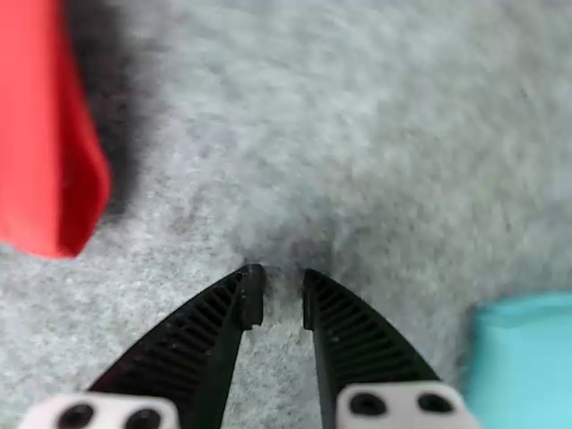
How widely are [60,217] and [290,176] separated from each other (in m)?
0.065

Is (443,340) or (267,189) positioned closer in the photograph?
(267,189)

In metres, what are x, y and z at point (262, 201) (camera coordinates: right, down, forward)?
(-0.004, -0.003, 0.129)

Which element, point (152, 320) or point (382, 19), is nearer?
point (382, 19)

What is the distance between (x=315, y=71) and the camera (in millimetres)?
117

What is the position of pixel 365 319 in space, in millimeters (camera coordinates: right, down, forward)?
(23, 28, 103)

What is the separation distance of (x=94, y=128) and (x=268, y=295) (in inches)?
3.02

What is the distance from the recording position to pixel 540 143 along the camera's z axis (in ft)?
0.430

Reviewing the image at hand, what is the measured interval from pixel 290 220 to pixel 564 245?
0.324 feet

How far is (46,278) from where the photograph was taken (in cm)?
13.3

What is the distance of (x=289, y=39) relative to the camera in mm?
114

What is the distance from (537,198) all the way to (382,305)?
63mm

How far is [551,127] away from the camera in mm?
129

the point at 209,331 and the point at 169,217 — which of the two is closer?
the point at 209,331

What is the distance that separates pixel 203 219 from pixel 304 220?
33mm

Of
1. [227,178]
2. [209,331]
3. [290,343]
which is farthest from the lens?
[290,343]

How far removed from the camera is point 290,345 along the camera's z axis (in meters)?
0.149

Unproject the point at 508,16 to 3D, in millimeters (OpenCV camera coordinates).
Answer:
(67, -55, 117)

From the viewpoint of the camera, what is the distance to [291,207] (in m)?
0.131

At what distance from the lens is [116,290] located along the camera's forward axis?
5.35 inches

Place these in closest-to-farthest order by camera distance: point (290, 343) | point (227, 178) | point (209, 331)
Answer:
point (209, 331) → point (227, 178) → point (290, 343)

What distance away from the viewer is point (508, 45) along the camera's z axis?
120mm

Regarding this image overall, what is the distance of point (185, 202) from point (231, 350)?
0.155ft
